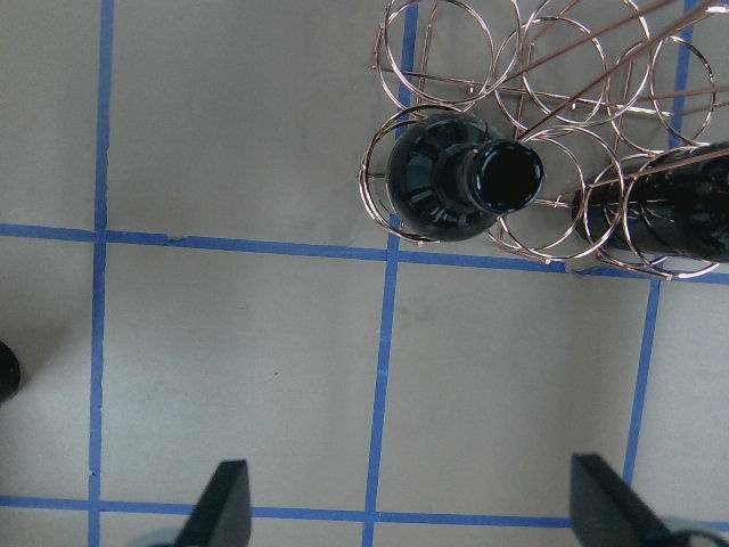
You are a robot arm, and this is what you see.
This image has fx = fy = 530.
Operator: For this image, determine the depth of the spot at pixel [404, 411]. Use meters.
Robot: Depth: 0.469 m.
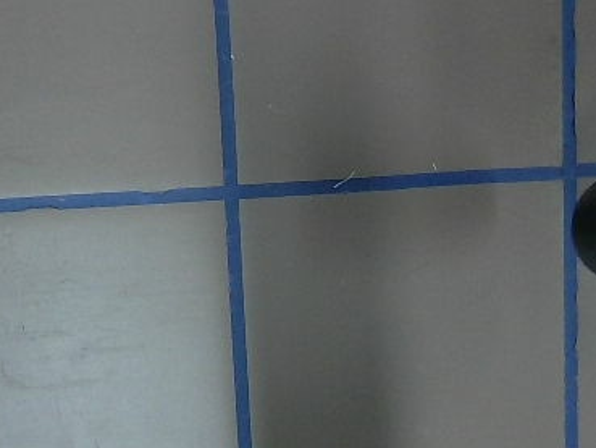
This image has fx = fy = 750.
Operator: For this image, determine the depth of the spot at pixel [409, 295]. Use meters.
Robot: Depth: 0.543 m.
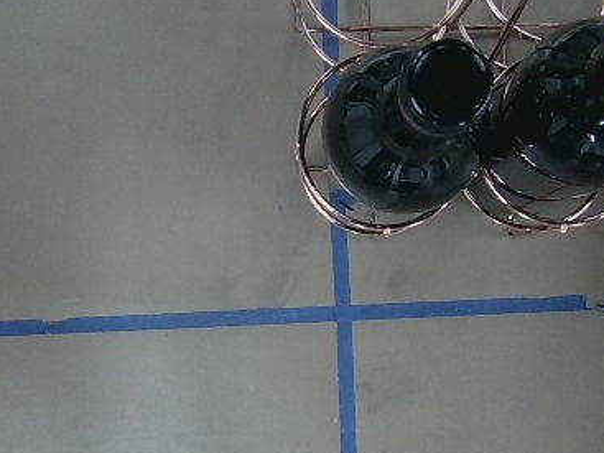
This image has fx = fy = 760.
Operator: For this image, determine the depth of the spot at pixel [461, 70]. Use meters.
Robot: Depth: 0.228 m.
